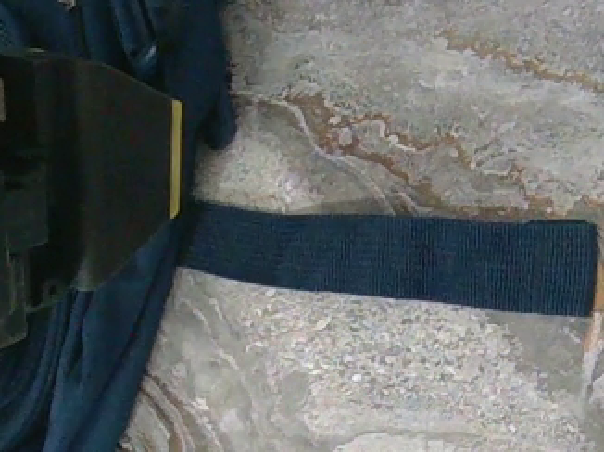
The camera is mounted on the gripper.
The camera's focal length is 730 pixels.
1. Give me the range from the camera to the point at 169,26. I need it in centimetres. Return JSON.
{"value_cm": 23.4}
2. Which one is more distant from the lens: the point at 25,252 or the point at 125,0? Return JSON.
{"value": "point at 125,0"}
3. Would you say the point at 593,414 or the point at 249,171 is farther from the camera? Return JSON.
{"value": "point at 249,171"}
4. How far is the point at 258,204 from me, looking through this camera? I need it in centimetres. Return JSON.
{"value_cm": 24.8}
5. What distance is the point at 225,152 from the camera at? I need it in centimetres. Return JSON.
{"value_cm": 25.8}
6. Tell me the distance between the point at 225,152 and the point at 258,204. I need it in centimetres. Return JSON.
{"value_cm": 2.4}
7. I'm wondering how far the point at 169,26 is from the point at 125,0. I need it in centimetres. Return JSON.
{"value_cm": 1.5}
